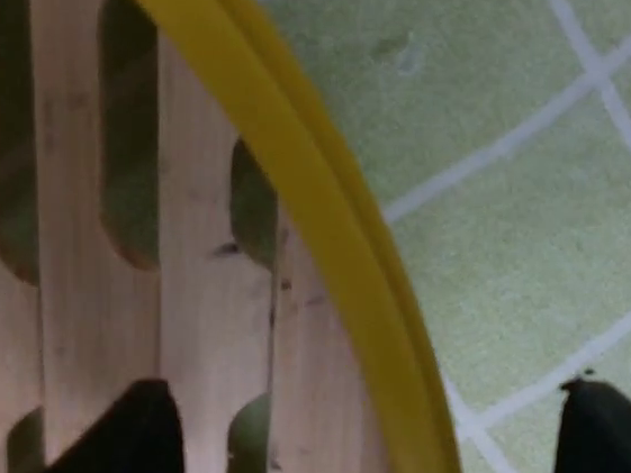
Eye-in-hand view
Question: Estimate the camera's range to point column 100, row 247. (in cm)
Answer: 12.6 cm, roughly.

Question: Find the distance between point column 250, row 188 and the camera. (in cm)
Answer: Close to 12.6 cm.

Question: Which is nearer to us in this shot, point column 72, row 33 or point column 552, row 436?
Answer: Point column 72, row 33 is nearer.

